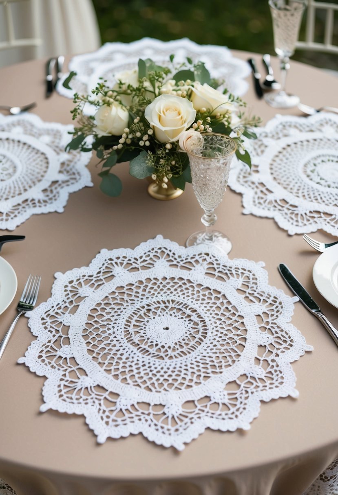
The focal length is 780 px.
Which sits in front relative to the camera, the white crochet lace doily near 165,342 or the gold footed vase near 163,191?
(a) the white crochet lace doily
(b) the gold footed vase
(a)

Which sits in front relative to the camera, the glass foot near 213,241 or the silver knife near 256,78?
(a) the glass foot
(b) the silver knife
(a)

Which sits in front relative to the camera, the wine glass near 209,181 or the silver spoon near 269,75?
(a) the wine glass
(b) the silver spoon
(a)

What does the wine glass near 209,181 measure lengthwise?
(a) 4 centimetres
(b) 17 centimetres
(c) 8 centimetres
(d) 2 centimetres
(b)

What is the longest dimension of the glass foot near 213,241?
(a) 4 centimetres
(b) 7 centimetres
(b)

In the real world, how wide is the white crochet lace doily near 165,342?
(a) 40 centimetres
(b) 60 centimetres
(a)

